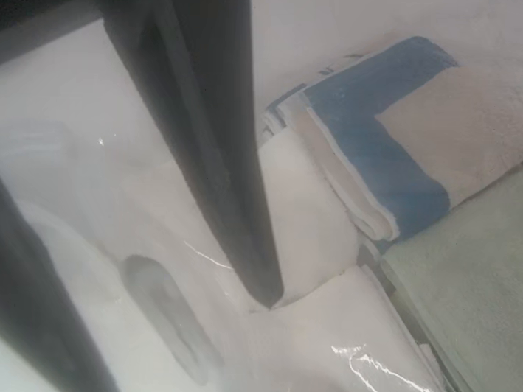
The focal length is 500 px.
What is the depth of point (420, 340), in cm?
34.7
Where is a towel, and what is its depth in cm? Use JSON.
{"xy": [403, 122], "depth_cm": 45.2}
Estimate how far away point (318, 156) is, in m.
0.43
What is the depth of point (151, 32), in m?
0.09
